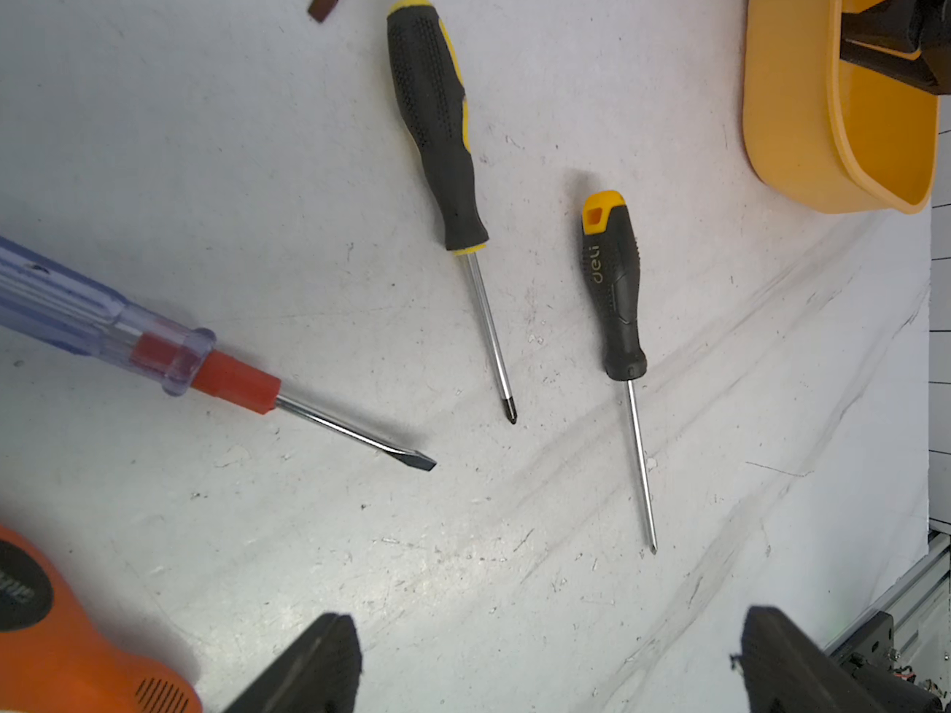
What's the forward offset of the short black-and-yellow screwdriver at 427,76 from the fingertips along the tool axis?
0.131 metres.

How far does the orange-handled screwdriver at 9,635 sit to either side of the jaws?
Left: 0.121 metres.

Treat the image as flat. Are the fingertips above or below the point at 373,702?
Above.

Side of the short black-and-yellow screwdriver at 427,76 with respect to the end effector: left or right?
Left.

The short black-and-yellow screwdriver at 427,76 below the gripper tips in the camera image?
No.

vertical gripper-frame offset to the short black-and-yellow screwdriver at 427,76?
Up: 0.090 metres.

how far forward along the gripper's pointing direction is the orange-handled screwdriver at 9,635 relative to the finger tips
0.011 metres.

